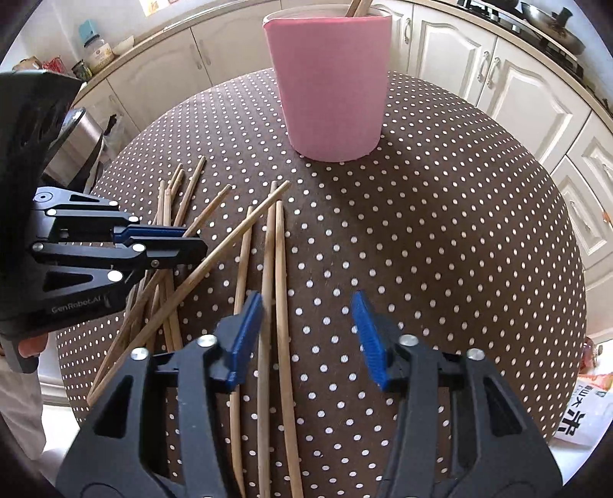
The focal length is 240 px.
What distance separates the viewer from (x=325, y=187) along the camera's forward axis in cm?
18.6

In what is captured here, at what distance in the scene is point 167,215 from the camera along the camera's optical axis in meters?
0.177

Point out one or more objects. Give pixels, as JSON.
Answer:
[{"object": "printed packet", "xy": [586, 410]}, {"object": "bench", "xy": [440, 238]}]

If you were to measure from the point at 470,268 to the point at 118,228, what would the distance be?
0.248 m

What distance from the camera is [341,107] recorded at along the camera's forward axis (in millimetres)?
141

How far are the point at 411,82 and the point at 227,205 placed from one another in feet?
0.878

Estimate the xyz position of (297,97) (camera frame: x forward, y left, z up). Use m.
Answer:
(0.140, 0.006, 0.097)

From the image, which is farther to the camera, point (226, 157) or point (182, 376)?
point (226, 157)

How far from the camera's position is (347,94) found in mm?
132

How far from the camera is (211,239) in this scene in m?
0.179

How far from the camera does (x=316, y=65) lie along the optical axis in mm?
111

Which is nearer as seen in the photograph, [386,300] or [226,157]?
[386,300]

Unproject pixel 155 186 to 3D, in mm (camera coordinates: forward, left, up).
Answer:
(213, 162, 58)

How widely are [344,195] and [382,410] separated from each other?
0.157 m

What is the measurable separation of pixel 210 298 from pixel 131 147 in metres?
0.264

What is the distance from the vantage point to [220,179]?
0.201 metres

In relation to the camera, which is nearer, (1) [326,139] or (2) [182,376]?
(2) [182,376]

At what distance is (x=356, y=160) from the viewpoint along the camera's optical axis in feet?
0.630
